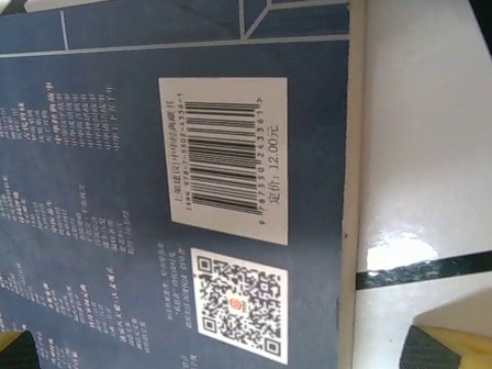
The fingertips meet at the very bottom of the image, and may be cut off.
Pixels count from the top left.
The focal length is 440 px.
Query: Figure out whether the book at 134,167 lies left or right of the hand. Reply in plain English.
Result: In this image, the book at 134,167 sits on the gripper's left.
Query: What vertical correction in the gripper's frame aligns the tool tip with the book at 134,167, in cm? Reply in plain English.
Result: The TCP, moving up or down in gripper coordinates to center on the book at 134,167, needs to go 3.1 cm up.
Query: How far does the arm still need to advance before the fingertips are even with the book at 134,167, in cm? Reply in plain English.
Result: Moving straight along its axis, the tool tip reaches the level of the book at 134,167 after 2.8 cm.
